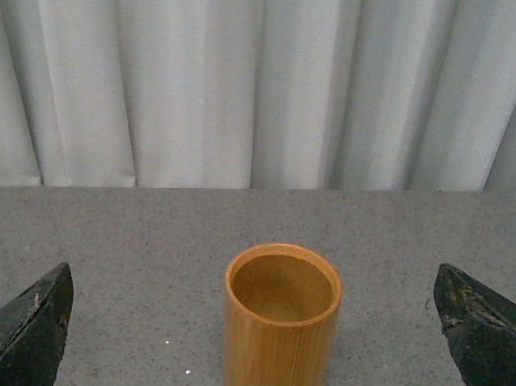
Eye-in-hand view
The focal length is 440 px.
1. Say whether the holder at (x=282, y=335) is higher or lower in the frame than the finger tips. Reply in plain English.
In the frame, the holder at (x=282, y=335) appears lower than the finger tips.
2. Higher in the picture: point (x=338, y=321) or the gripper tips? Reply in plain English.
The gripper tips are higher in the picture.
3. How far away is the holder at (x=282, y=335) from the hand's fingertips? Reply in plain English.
The Euclidean distance from the gripper fingertips to the holder at (x=282, y=335) is 21.1 cm.
